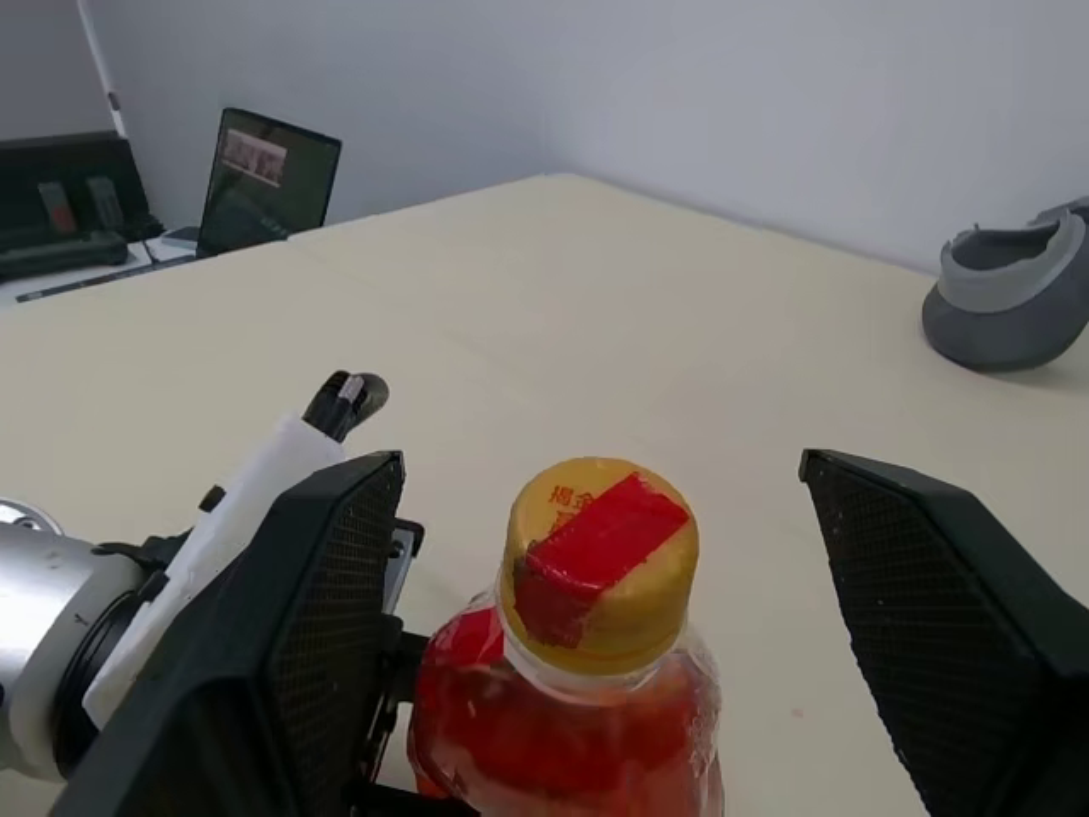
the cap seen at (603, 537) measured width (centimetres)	2.6
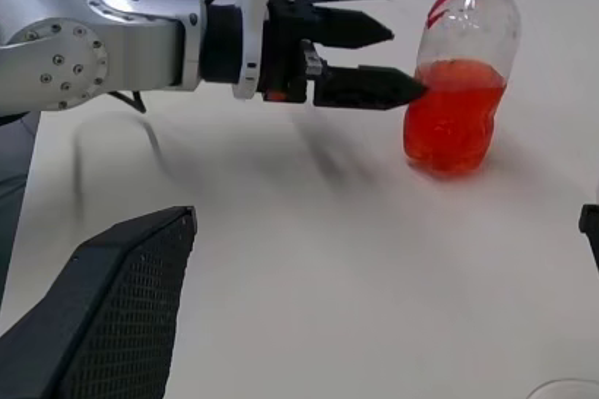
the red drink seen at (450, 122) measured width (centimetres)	5.7
